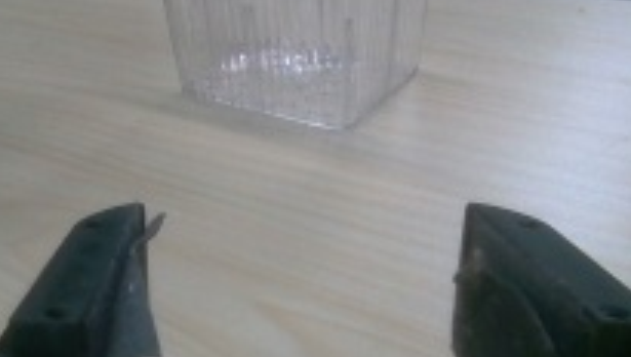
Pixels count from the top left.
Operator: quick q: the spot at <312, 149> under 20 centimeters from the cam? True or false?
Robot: false
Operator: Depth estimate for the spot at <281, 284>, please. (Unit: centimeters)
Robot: 22.0 centimeters
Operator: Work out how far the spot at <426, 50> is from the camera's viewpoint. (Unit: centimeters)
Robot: 37.7 centimeters
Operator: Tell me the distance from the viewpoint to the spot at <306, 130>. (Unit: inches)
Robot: 12.1 inches
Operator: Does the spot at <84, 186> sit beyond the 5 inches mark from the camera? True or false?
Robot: true
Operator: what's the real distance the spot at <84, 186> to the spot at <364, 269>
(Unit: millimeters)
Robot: 124 millimeters
